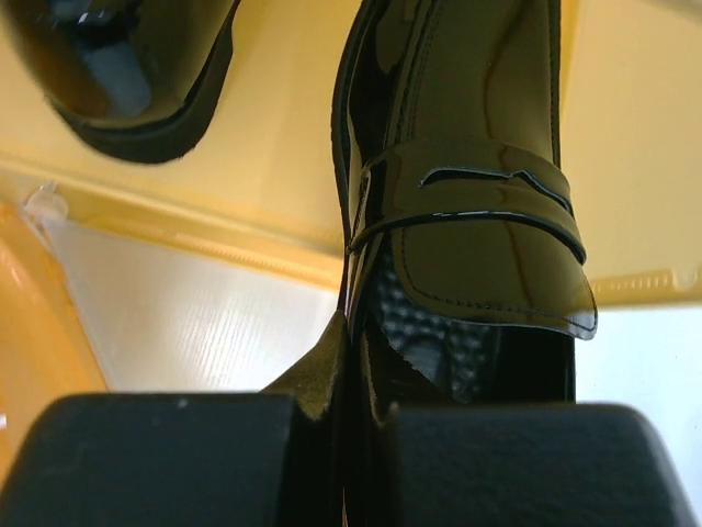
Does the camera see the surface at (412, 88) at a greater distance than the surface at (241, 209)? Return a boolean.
false
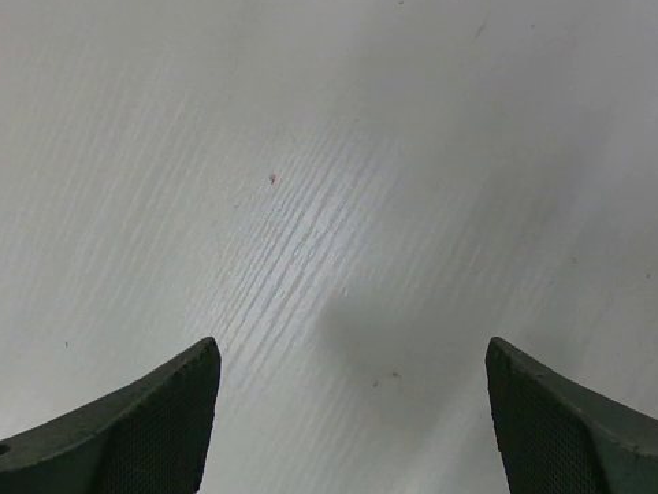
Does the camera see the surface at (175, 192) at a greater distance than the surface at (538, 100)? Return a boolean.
true
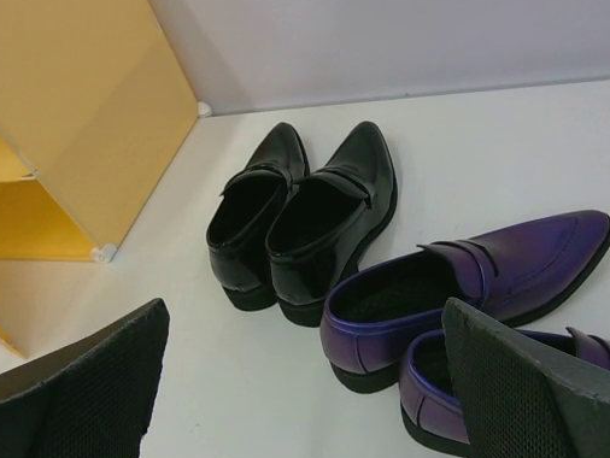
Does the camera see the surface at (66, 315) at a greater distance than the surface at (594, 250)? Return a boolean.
true
